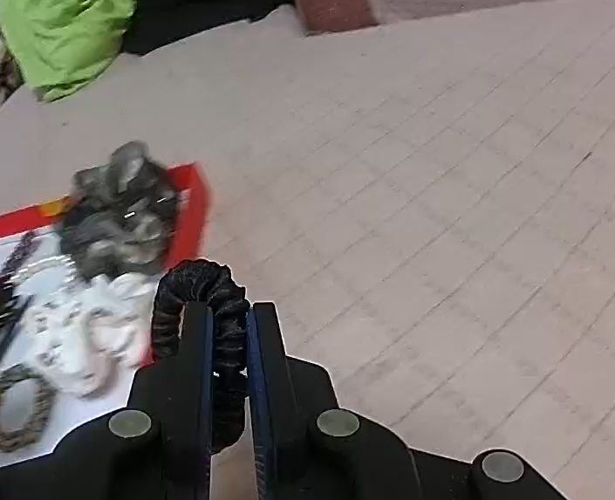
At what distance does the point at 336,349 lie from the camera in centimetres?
26.6

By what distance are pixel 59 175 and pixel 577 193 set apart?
1.558ft

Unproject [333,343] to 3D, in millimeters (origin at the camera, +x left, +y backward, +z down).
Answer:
(-14, -269, 47)

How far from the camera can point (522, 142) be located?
0.33 meters

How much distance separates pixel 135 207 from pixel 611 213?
291 mm

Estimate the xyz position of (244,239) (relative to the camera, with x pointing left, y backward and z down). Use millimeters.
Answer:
(41, -350, -7)

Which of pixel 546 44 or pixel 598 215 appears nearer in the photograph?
pixel 598 215

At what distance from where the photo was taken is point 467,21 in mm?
486

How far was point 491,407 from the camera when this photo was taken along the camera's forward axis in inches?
8.51

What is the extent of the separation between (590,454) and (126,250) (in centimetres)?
27.1

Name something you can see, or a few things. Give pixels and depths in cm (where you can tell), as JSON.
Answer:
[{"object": "white scrunchie", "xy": [92, 327], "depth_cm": 25.1}, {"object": "black beaded bracelet", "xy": [201, 288]}]

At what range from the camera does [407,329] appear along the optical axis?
10.31 inches

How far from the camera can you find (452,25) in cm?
48.9

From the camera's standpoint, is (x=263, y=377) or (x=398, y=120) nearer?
(x=263, y=377)

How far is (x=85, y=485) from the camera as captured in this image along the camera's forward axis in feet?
0.20

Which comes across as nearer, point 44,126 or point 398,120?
point 398,120

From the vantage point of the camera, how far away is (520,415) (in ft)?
0.68

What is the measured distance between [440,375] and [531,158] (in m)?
0.16
